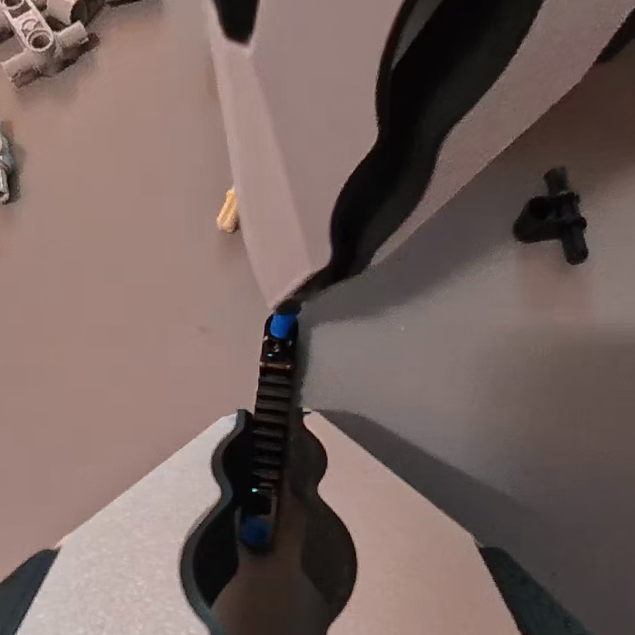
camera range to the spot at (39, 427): 6.0 in.
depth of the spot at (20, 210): 7.0 in.
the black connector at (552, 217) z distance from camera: 6.8 in.
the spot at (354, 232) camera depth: 5.1 in.
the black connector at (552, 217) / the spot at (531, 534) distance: 2.9 in.
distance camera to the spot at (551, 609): 3.1 in.
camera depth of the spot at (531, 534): 5.6 in.
